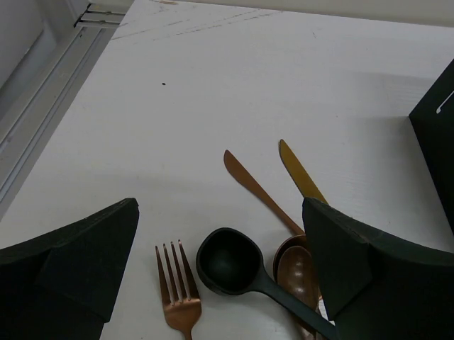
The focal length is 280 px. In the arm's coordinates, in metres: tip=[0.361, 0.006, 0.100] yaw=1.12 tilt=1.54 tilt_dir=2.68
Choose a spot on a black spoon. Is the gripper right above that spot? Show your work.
Black spoon: at (230, 268)
Going straight down, the gripper lands at: (217, 252)
Gap right in the picture ≈ 0.011 m
Gap up in the picture ≈ -0.010 m
Picture right, in the arm's axes = (cos(yaw), sin(yaw)) = (cos(1.12), sin(1.12)) = (0.436, 0.900)
Picture up, in the arm's axes = (-sin(yaw), cos(yaw)) = (-0.900, 0.436)
Move = gap right × picture right + gap up × picture up = 0.011 × (0.436, 0.900) + (-0.010) × (-0.900, 0.436) = (0.014, 0.006) m
Goal = tip + move = (0.361, 0.006) + (0.014, 0.006) = (0.375, 0.012) m
Length of the move = √(0.014² + 0.006²) = 0.015 m
Lined up (within 0.02 m)? 0.015 < 0.02, so yes
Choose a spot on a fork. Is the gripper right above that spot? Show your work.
Fork: at (183, 309)
Going straight down, the gripper lands at: (217, 252)
Gap right in the picture ≈ -0.024 m
Gap up in the picture ≈ -0.035 m
Picture right, in the arm's axes = (cos(yaw), sin(yaw)) = (cos(1.12), sin(1.12)) = (0.436, 0.900)
Picture up, in the arm's axes = (-sin(yaw), cos(yaw)) = (-0.900, 0.436)
Move = gap right × picture right + gap up × picture up = -0.024 × (0.436, 0.900) + (-0.035) × (-0.900, 0.436) = (0.021, -0.037) m
Goal = tip + move = (0.361, 0.006) + (0.021, -0.037) = (0.382, -0.031) m
Length of the move = √(0.021² + (-0.037)²) = 0.043 m
Lined up (within 0.02 m)? 0.043 ≥ 0.02, so no
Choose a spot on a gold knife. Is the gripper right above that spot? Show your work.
Gold knife: at (300, 176)
Going straight down, the gripper lands at: (217, 252)
Gap right in the picture ≈ 0.079 m
Gap up in the picture ≈ 0.084 m
Picture right, in the arm's axes = (cos(yaw), sin(yaw)) = (cos(1.12), sin(1.12)) = (0.436, 0.900)
Picture up, in the arm's axes = (-sin(yaw), cos(yaw)) = (-0.900, 0.436)
Move = gap right × picture right + gap up × picture up = 0.079 × (0.436, 0.900) + 0.084 × (-0.900, 0.436) = (-0.041, 0.108) m
Goal = tip + move = (0.361, 0.006) + (-0.041, 0.108) = (0.320, 0.114) m
Length of the move = √((-0.041)² + 0.108²) = 0.116 m
Lined up (within 0.02 m)? 0.116 ≥ 0.02, so no
